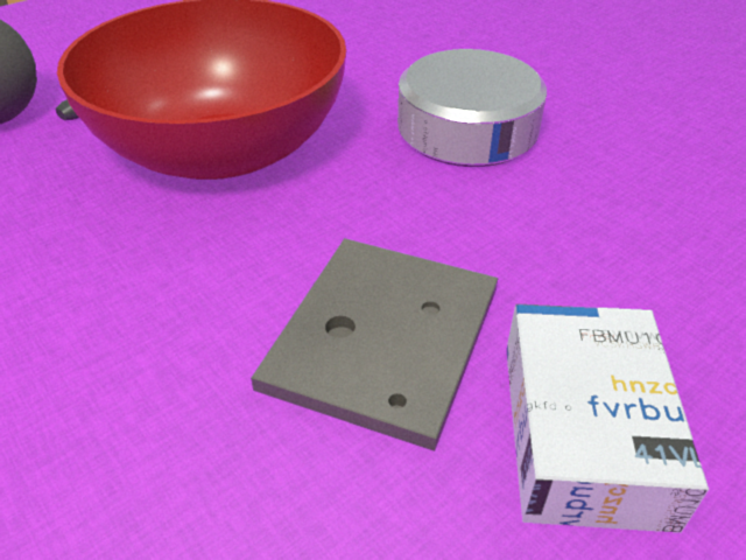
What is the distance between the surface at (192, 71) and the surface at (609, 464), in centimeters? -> 34.2
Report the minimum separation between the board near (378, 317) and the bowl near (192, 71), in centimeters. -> 5.9
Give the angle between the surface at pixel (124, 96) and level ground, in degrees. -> 51
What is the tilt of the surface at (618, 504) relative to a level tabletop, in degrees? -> 90
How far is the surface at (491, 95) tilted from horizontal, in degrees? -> 0
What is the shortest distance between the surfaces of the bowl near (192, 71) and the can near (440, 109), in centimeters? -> 3.5
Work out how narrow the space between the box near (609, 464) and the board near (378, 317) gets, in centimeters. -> 1.3
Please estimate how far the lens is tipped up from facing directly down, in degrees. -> 47
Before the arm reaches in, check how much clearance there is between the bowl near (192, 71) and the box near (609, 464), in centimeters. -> 14.4
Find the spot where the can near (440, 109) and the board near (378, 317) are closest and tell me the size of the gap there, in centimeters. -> 8.8
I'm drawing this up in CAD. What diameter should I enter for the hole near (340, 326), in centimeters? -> 1.3
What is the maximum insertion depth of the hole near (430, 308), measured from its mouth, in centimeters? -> 0.3
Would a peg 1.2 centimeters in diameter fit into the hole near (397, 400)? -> no
